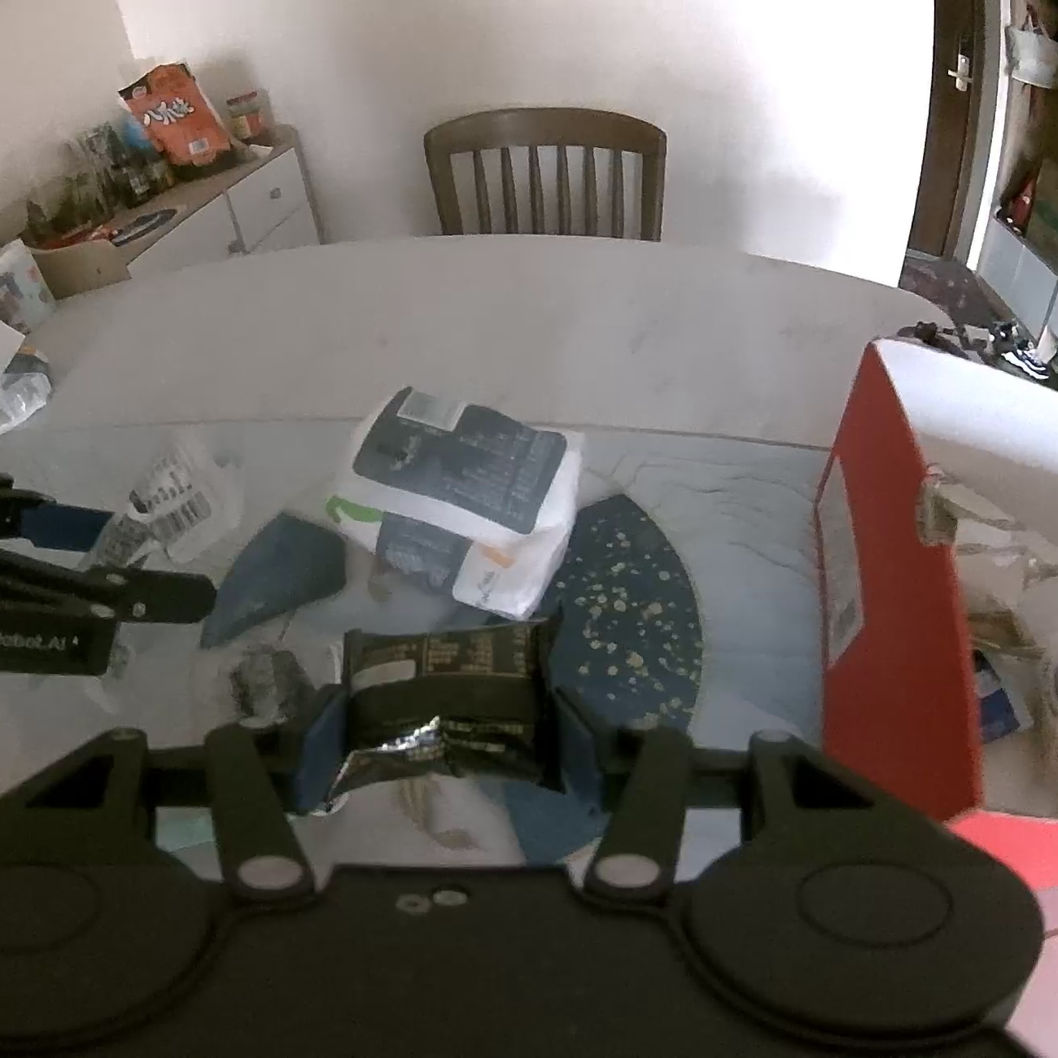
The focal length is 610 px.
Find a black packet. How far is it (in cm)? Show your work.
Position in the image: (435, 703)
Edges: (348, 709), (552, 702)
Apparent size = sqrt((552 - 348)**2 + (709 - 702)**2) = 204 px
Real size ~ 4.2 cm
Distance from the camera = focal length * real size / apparent size = 610 * 4.2 / 204 = 12.6 cm
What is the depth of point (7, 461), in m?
0.475
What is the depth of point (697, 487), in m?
0.304
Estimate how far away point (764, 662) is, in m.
0.238
